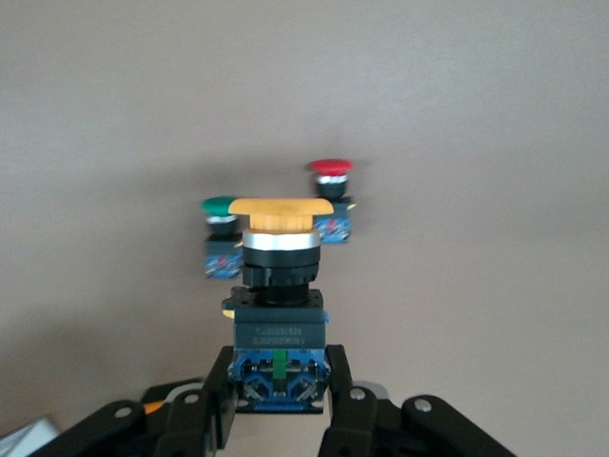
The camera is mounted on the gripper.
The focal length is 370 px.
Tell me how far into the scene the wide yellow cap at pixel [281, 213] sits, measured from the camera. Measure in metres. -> I'd say 0.139 metres.
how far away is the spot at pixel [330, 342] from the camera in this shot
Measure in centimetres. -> The depth is 42.2 centimetres.
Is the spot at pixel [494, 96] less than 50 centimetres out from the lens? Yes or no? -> yes
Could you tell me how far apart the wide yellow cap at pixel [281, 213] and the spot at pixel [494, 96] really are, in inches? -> roughly 11.8 inches
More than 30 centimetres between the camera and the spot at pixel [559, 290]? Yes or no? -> yes
